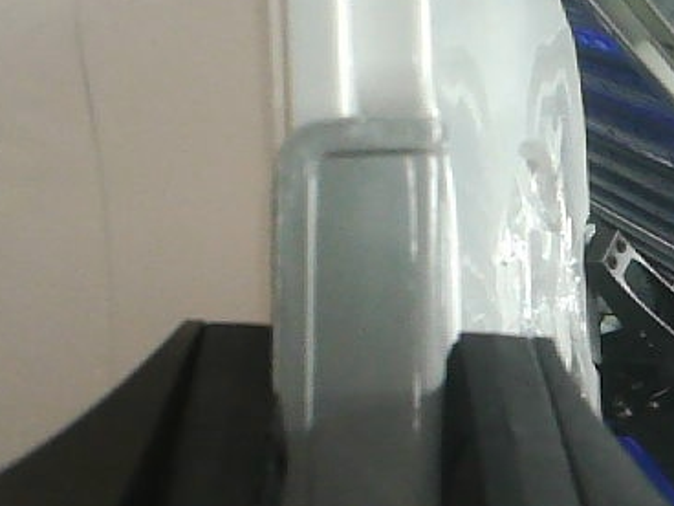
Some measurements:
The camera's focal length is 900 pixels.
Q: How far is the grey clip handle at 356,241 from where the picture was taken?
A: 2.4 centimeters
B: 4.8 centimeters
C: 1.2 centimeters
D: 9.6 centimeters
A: D
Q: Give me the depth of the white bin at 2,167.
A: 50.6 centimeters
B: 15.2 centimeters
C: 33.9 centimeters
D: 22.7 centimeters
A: B
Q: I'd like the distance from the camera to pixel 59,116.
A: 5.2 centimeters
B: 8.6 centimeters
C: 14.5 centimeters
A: C
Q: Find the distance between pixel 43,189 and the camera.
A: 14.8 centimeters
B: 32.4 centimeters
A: A
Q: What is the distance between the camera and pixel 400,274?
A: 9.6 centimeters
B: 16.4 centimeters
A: A
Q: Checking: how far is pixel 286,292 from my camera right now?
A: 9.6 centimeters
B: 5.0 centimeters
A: A
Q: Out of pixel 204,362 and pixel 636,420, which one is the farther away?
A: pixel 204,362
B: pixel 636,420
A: B
